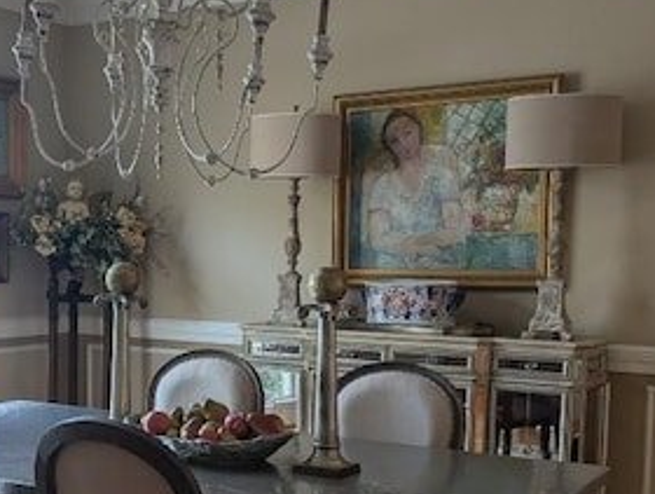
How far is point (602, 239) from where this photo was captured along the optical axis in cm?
453

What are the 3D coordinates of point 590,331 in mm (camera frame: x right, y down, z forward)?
(1114, 370, 4552)

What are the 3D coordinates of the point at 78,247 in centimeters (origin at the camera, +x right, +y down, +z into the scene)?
(-129, 0, 521)

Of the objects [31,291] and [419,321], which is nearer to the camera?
[419,321]

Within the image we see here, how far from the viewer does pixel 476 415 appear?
4243 mm

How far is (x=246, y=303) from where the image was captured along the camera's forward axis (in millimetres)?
5280

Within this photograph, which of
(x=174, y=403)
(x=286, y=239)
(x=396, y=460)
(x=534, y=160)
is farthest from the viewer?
(x=286, y=239)

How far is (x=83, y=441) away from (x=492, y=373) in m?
2.61

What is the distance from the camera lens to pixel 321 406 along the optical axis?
2.61 metres

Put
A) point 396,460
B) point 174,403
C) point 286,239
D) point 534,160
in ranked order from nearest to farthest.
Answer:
point 396,460, point 174,403, point 534,160, point 286,239

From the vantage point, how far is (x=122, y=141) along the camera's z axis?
5632 mm

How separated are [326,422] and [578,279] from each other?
2265 mm

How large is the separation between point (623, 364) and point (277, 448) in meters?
2.35

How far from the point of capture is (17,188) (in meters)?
5.38

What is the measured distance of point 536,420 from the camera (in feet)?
14.0

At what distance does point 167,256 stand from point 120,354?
2656 millimetres

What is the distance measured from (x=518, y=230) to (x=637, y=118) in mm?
647

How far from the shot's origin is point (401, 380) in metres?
3.13

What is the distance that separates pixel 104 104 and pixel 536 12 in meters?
2.38

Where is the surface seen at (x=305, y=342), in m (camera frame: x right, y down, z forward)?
(-0.10, 0.44, 4.65)

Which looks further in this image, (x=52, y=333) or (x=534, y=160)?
(x=52, y=333)

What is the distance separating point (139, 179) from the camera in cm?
562

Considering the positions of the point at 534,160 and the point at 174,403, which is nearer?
the point at 174,403
